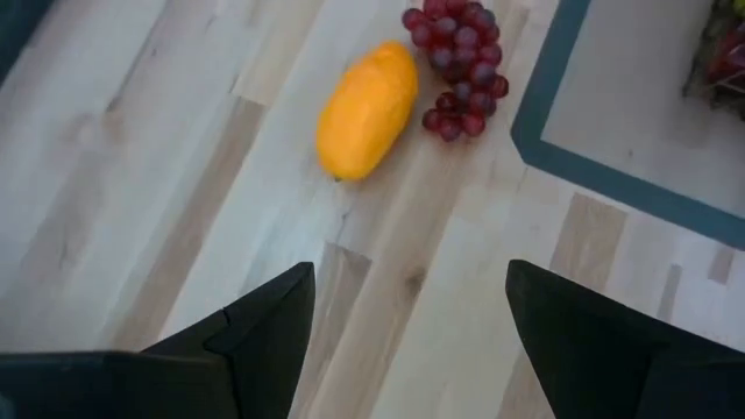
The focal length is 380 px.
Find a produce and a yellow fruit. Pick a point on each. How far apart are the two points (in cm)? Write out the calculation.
Produce: at (454, 28), depth ≈ 29.0 cm
Yellow fruit: at (366, 112), depth ≈ 27.4 cm
Difference across the image ≈ 9.7 cm
Depth difference = 29.0 - 27.4 = 1.6 cm
Straight-line distance = √(difference across the image² + depth difference²) = √(9.7² + 1.6²) = 9.8 cm
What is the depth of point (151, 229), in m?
0.30
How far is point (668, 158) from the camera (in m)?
0.31
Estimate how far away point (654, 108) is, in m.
0.32
